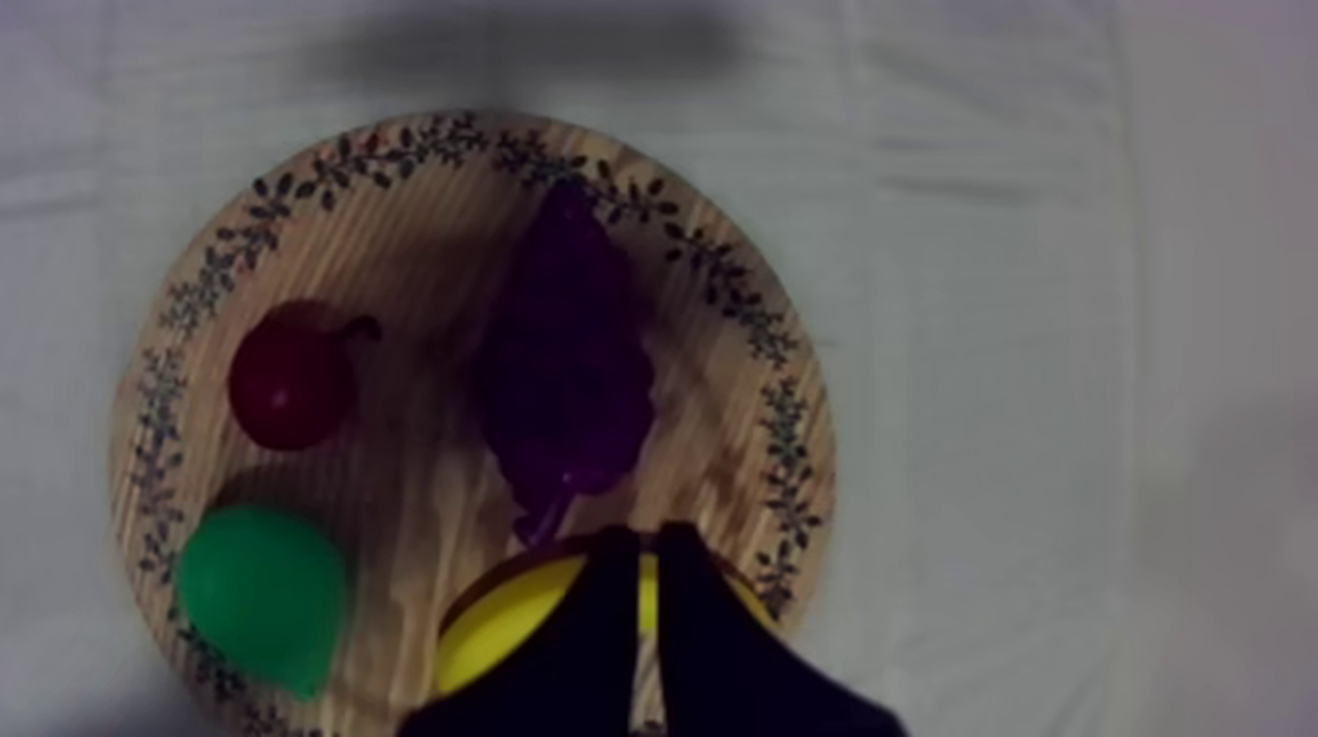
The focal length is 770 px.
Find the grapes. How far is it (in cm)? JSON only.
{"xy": [567, 377], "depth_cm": 25.5}
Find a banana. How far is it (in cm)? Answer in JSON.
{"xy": [503, 614], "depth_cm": 27.2}
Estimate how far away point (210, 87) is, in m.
0.242
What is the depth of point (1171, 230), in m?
0.383
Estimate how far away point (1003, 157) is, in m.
0.349
